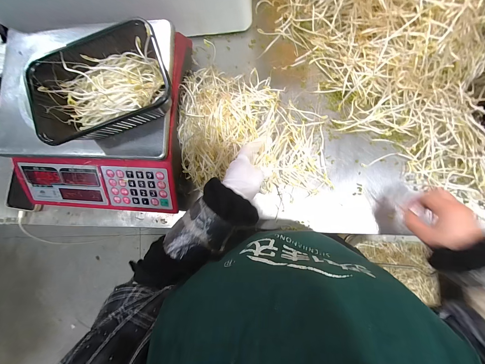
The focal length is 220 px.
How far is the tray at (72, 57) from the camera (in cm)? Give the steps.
Edges: (29, 109), (164, 63)
Actual size ≈ 19.5 cm
Size in pixels = √((164 − 29)² + (109 − 63)²) = 143 px
Distance from the camera = focal length × actual size / size in pixels = 220 × 19.5 / 143 = 30.0 cm
